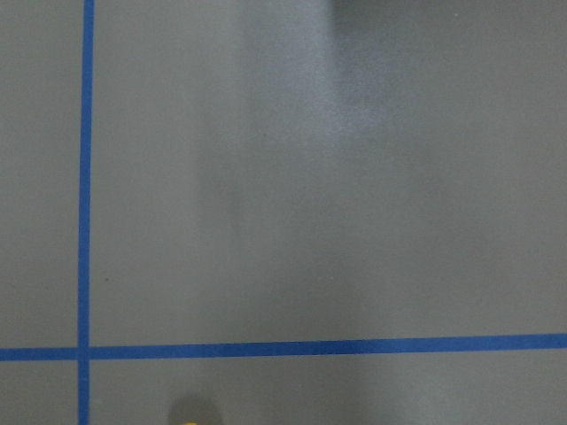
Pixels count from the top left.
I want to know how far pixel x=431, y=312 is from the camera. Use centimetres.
29.2 centimetres
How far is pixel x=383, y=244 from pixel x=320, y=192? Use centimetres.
6.1 centimetres
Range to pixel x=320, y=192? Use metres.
0.313 metres
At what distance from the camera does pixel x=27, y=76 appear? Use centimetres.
36.1 centimetres
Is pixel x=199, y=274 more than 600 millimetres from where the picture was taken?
No
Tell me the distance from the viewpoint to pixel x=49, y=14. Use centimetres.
36.6 centimetres
